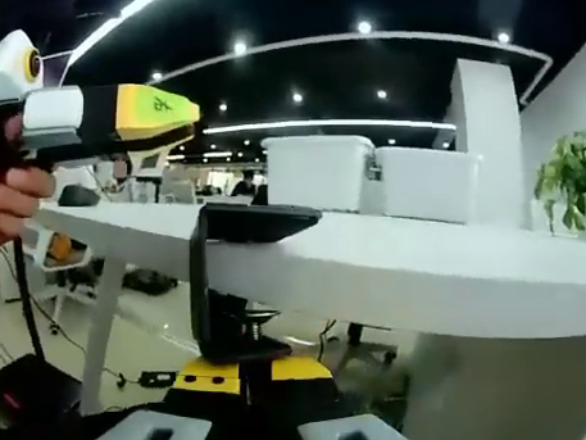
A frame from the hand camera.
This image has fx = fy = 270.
**Let me check the distance from point x=371, y=303 to point x=367, y=320. Answer in cm. Answer in a sentence.**
The distance separating point x=371, y=303 and point x=367, y=320 is roughly 0.7 centimeters.

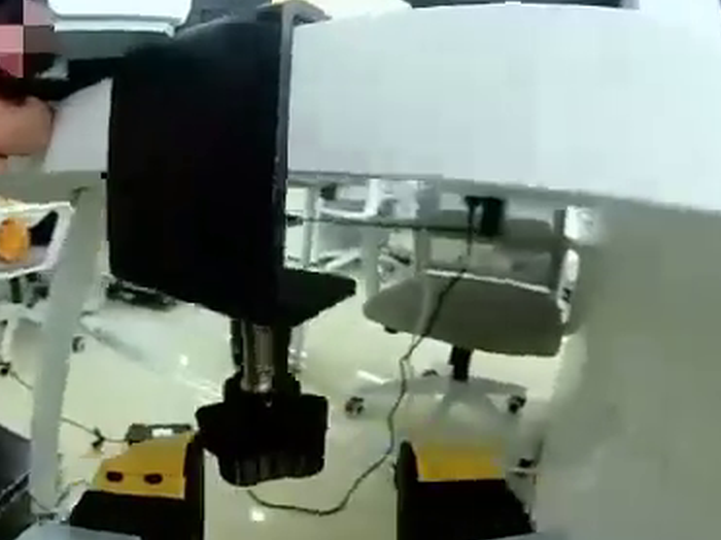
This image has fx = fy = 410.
**Let me check the distance from point x=284, y=519 to point x=168, y=465. Answer in cm. Answer in a sentence.**
The distance separating point x=284, y=519 and point x=168, y=465 is roughly 86.9 centimeters.

